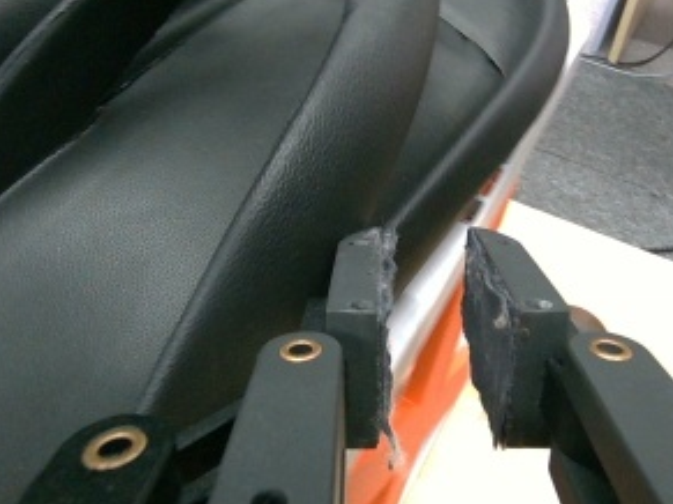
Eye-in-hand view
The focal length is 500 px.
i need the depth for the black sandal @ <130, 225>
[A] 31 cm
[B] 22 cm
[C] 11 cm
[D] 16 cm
D
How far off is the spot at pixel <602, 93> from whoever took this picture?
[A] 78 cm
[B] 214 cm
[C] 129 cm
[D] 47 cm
C
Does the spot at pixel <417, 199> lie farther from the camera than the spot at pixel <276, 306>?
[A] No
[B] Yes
B
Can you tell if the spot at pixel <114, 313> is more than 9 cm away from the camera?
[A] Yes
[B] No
A
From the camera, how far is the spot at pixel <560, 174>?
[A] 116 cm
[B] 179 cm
A
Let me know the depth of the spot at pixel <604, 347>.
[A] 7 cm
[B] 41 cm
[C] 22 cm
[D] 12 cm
A
